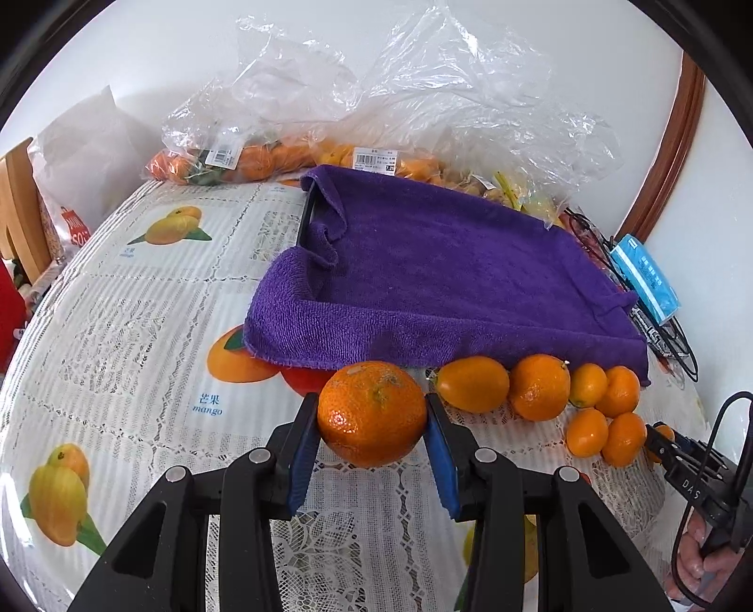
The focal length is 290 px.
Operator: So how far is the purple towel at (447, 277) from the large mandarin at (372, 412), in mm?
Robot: approx 166 millimetres
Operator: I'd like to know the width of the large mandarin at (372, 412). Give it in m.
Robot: I'd say 0.04 metres.
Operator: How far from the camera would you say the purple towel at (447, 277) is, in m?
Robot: Approximately 0.23 metres.
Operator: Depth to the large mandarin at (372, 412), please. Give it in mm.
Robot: It's about 92 millimetres away.
